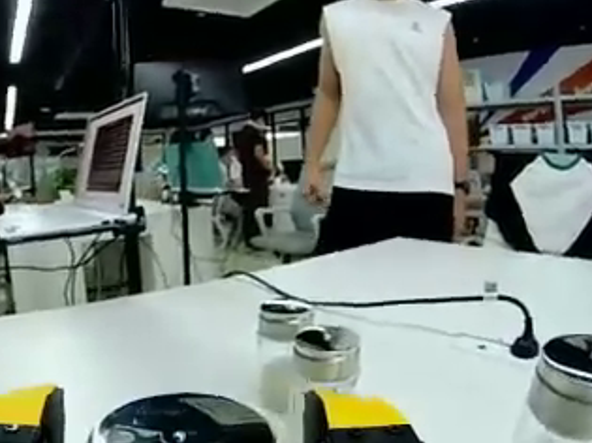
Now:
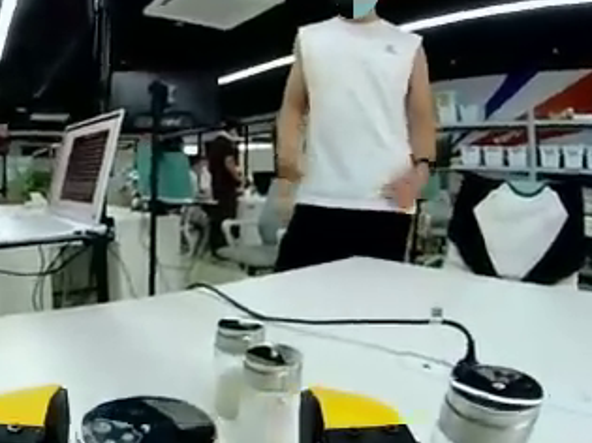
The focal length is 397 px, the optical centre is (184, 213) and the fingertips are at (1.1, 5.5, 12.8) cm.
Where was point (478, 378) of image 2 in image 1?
[569, 349]
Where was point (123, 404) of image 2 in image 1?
[156, 402]
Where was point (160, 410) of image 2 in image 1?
[199, 408]
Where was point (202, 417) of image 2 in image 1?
[248, 414]
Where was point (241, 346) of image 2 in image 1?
[288, 331]
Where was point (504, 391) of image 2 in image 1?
out of view
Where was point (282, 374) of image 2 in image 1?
[338, 360]
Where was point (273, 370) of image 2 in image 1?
[327, 356]
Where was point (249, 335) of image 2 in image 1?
[296, 318]
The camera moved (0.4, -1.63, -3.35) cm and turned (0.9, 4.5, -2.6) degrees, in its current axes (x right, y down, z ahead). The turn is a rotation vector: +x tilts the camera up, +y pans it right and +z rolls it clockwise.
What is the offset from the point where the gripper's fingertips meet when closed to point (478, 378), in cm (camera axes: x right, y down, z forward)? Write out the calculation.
Match in image 1: (569, 349)
Lens distortion: too large to triangulate
Estimated depth ≈ 14.2 cm
Right of the camera ≈ 14.4 cm
Down from the camera ≈ 8.1 cm
From the fingertips = (right, down, depth) - fingertips = (14.4, 8.1, 14.2) - (1.1, 5.5, 12.8) = (13.3, 2.6, 1.4) cm
Is that point where the fingertips would close? no
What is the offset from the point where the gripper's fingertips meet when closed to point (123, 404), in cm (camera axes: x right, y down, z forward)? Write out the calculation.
Match in image 1: (156, 402)
Lens distortion: too large to triangulate
Estimated depth ≈ 14.7 cm
Right of the camera ≈ -2.5 cm
Down from the camera ≈ 7.8 cm
From the fingertips = (right, down, depth) - fingertips = (-2.5, 7.8, 14.7) - (1.1, 5.5, 12.8) = (-3.6, 2.3, 1.9) cm
Is that point where the fingertips would close? no
